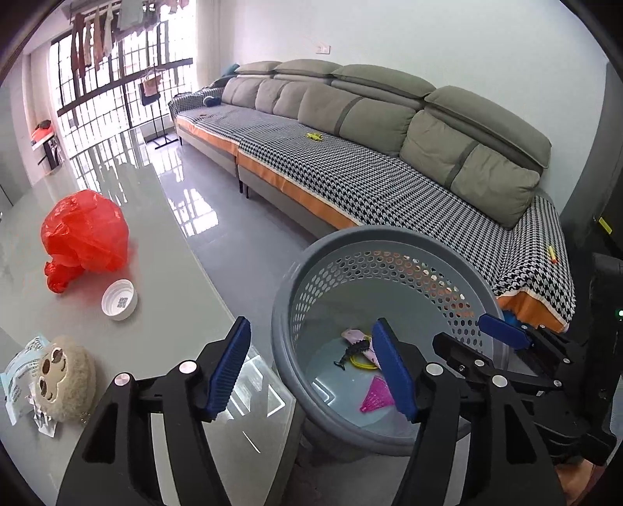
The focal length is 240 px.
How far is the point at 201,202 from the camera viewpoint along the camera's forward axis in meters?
1.55

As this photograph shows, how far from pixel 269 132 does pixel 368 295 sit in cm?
125.8

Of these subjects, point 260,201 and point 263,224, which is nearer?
point 263,224

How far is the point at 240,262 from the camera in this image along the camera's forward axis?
1.20 metres

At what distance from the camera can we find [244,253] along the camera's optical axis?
1.24m

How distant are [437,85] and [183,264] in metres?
1.64

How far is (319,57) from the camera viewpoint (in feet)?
5.07

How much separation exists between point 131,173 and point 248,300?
779 millimetres

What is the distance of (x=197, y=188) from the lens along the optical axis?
168.5 centimetres

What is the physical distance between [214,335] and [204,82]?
3949 mm

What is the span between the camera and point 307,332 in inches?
13.16

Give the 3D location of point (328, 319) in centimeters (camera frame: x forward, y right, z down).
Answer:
(36.9, 2.6, 9.3)

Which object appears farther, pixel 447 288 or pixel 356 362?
pixel 356 362

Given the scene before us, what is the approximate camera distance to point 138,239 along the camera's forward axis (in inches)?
9.11

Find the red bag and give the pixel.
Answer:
[84,234]

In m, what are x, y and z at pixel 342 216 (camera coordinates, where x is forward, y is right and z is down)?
(0.855, 0.109, -0.161)

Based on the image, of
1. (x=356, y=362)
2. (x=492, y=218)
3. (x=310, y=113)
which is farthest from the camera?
(x=310, y=113)

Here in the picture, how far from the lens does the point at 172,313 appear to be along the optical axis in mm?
175

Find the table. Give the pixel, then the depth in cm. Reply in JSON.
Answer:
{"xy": [164, 249], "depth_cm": 22.3}
